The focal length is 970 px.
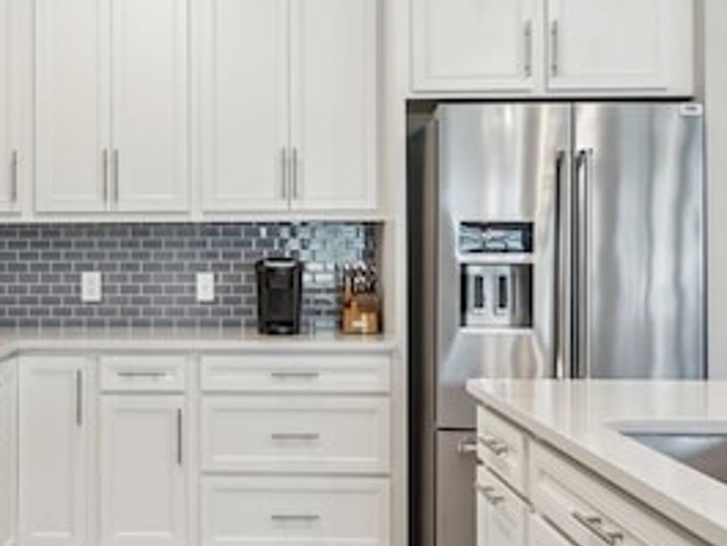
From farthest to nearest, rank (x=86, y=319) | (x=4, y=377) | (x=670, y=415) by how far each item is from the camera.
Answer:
(x=86, y=319) → (x=4, y=377) → (x=670, y=415)

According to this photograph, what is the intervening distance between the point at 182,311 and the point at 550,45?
1.82 meters

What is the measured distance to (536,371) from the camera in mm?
3591

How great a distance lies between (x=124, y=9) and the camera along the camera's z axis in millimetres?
3785

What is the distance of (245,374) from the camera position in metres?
3.63

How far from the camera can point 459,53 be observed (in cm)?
376

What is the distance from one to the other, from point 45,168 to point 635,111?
221 cm

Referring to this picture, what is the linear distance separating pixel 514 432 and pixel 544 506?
234 millimetres

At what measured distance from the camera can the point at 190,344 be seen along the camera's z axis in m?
3.60

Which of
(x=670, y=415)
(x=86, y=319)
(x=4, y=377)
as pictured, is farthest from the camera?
(x=86, y=319)

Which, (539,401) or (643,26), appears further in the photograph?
(643,26)

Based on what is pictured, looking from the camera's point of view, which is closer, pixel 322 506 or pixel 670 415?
pixel 670 415

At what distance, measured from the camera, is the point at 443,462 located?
142 inches

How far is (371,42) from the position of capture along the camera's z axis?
3904 mm

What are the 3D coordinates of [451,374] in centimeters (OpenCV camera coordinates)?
(29, 36, 358)

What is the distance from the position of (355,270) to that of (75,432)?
1358 millimetres

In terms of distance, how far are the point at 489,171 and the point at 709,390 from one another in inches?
52.7

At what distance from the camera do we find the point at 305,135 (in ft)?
12.7

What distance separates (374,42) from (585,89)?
31.7 inches

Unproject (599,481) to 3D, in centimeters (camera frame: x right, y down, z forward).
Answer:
(39, 35, 175)

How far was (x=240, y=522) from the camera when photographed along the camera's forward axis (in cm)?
364

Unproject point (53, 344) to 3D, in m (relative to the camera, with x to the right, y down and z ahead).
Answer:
(-1.16, 0.27, 3.52)

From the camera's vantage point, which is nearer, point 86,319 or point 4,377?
point 4,377
